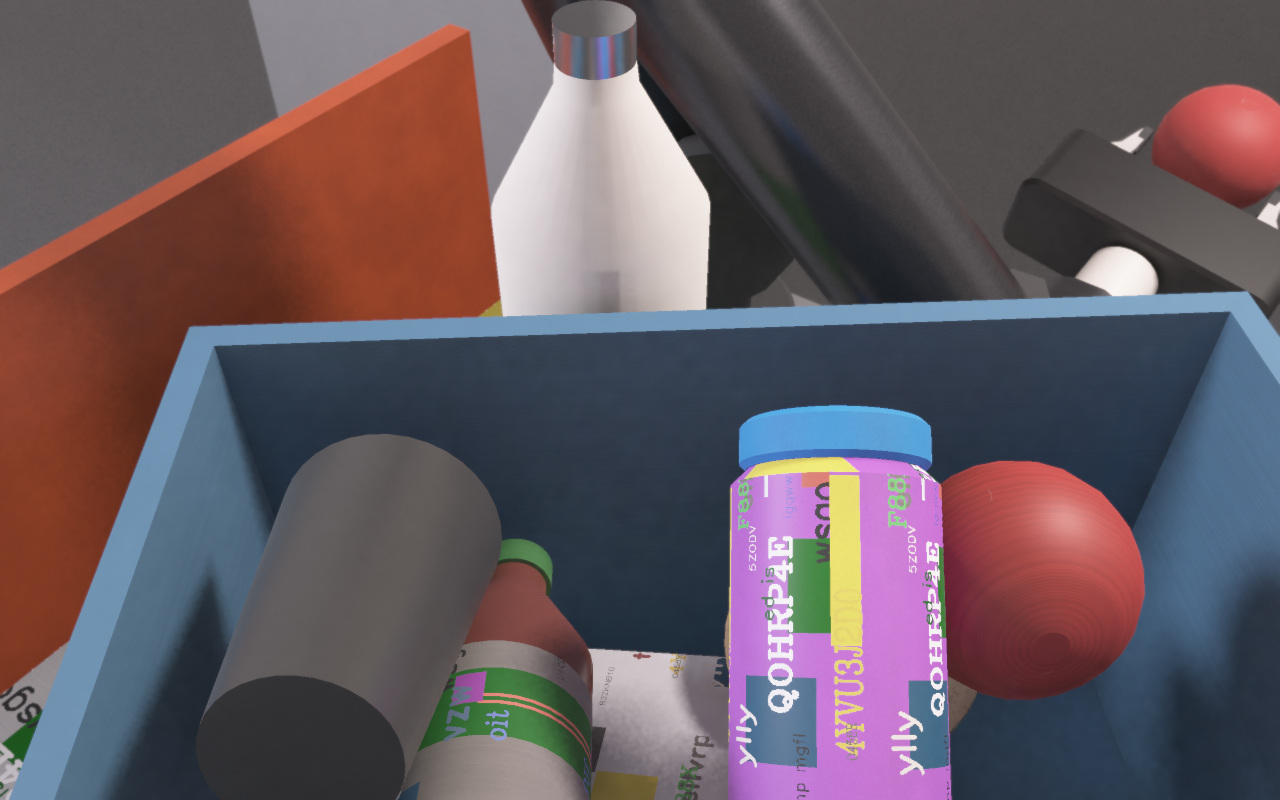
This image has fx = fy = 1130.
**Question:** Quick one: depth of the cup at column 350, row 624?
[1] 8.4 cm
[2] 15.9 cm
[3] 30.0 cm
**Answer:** 3

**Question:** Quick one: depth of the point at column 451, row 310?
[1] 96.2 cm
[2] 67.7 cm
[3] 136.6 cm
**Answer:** 1

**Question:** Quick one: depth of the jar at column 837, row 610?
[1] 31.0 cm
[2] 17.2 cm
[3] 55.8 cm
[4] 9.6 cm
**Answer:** 1

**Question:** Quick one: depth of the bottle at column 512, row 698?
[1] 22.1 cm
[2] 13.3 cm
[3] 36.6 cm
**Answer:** 3

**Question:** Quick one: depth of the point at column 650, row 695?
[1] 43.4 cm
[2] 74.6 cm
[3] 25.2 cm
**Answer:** 1

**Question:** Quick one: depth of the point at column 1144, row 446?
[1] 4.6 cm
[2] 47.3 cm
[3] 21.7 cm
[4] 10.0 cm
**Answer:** 2

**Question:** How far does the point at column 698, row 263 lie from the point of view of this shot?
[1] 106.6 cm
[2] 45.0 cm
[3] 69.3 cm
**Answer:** 2

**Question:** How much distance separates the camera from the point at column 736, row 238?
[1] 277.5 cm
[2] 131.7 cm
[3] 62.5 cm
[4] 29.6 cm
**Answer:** 3

